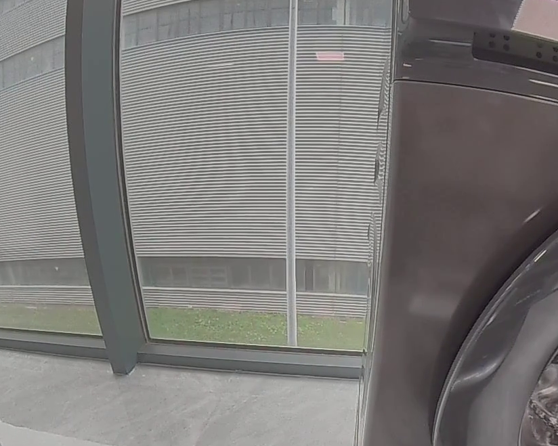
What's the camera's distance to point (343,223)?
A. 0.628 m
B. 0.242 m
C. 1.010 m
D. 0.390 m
C.
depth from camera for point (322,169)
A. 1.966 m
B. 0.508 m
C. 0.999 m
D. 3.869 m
C.
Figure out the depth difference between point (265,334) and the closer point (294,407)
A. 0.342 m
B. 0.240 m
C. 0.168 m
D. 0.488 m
B.
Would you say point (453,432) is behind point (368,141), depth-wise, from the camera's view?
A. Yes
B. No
B.
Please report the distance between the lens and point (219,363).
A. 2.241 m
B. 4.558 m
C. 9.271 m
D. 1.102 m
D.
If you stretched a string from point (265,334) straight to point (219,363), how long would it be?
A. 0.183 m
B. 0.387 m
A.
